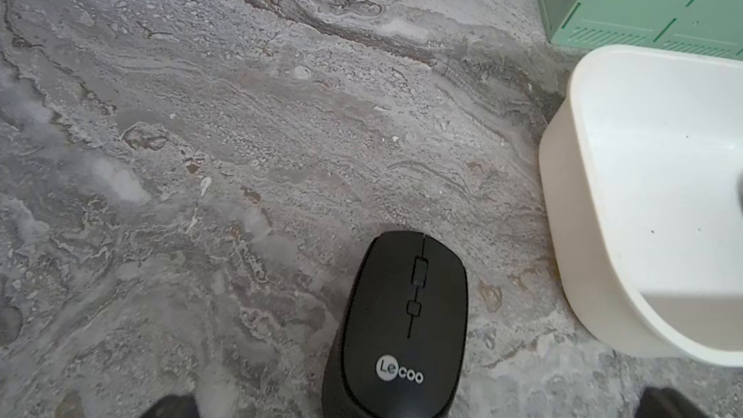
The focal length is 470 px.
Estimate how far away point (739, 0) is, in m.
0.325
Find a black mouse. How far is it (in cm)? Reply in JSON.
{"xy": [399, 346], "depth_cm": 19.7}
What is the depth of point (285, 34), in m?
0.297
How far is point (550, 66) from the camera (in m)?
0.341
